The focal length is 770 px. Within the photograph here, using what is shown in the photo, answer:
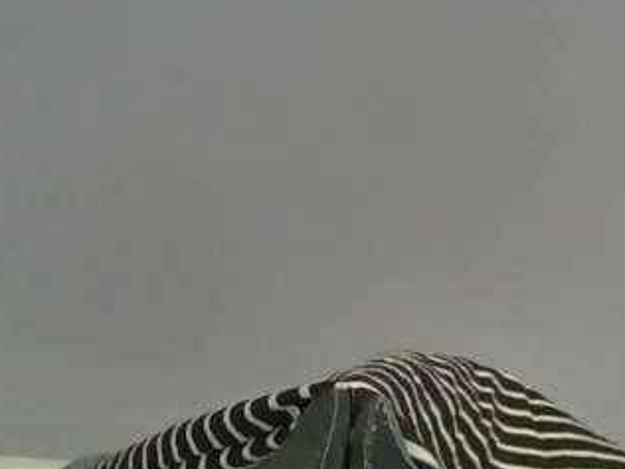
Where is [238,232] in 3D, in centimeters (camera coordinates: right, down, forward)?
(-5.1, -0.1, 55.5)

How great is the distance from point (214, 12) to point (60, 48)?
8.6 cm

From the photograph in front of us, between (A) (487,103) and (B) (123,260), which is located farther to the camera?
(B) (123,260)

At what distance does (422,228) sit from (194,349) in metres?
0.210

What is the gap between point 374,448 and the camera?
0.108 m

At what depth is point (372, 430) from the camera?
117 mm

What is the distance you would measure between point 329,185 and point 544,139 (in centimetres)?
15.7

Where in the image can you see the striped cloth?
[542,462]

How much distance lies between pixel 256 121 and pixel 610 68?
238mm

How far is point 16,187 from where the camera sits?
502 millimetres

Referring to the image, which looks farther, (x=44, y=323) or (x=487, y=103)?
(x=44, y=323)

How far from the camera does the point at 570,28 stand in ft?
1.576

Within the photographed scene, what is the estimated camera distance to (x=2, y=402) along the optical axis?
2.111 ft

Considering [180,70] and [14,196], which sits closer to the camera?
[180,70]

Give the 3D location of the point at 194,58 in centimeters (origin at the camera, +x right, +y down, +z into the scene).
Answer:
(-6.6, -10.0, 45.8)

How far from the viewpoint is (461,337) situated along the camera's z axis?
685mm

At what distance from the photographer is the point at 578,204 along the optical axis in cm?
59.3

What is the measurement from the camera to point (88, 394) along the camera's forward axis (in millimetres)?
653
